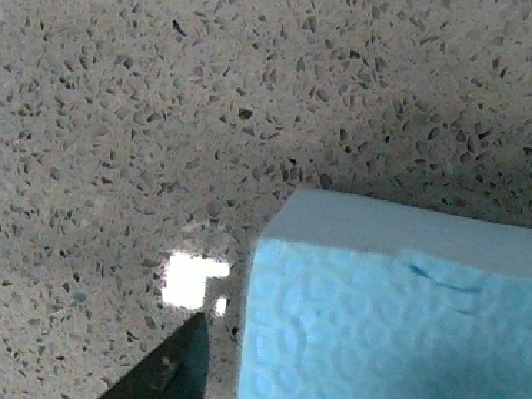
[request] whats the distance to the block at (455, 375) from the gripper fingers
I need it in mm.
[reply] 31
